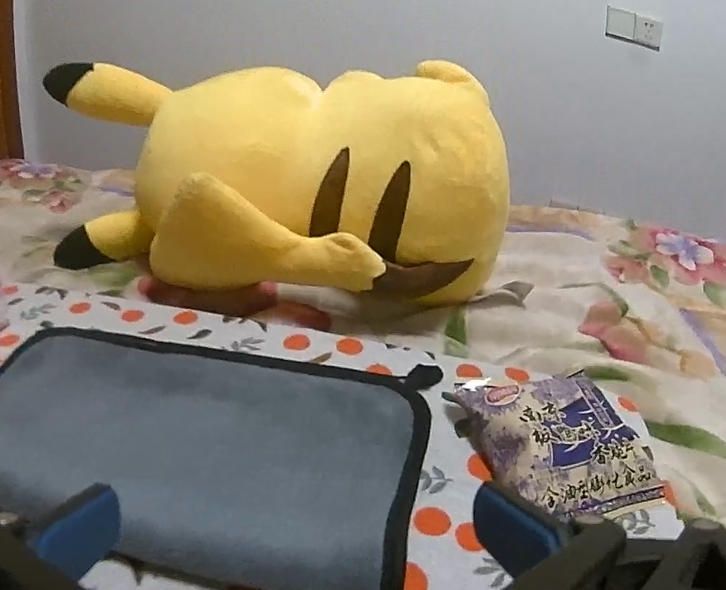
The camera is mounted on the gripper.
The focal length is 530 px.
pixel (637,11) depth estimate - 122.9 cm
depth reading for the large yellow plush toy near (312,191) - 48.7 cm
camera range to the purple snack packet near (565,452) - 29.2 cm
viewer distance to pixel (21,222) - 66.0 cm
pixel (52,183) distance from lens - 79.1 cm
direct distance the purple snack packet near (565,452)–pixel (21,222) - 74.0 cm
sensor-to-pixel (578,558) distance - 7.3 cm
